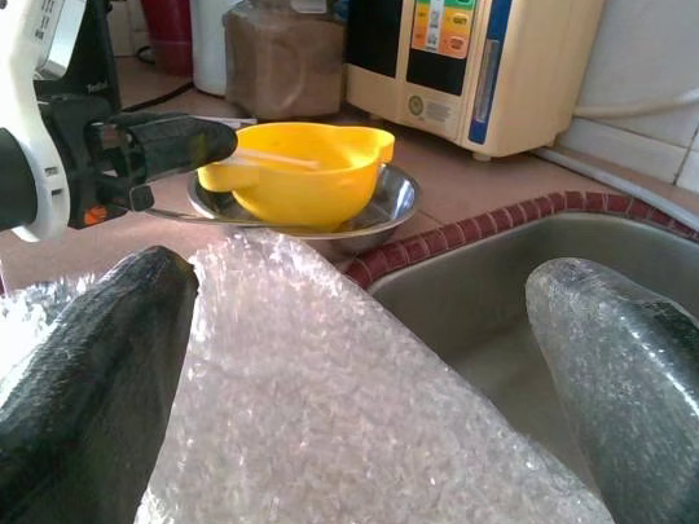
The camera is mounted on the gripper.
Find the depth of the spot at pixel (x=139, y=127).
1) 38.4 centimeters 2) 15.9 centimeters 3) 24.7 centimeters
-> 3)
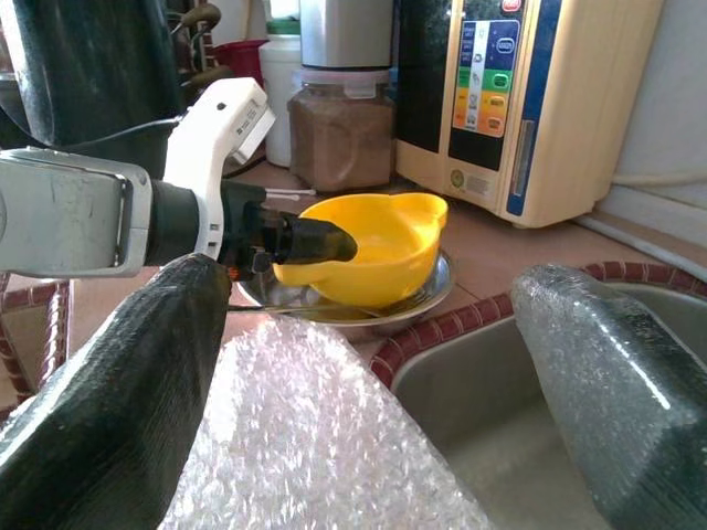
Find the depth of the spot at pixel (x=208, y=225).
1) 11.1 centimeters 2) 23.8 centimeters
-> 2)
